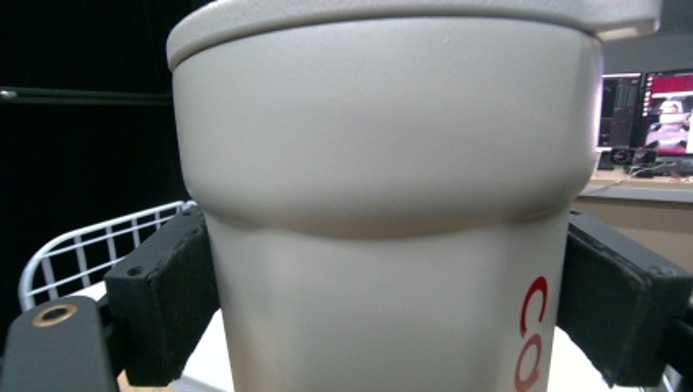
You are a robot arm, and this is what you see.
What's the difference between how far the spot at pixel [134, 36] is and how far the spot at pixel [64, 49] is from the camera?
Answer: 17.2 cm
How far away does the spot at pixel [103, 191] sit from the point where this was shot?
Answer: 109.3 cm
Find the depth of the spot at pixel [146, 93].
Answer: 117.4 cm
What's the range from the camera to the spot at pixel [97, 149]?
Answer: 105.5 cm
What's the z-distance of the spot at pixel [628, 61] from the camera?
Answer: 159.6 cm
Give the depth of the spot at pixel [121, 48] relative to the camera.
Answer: 109.6 cm
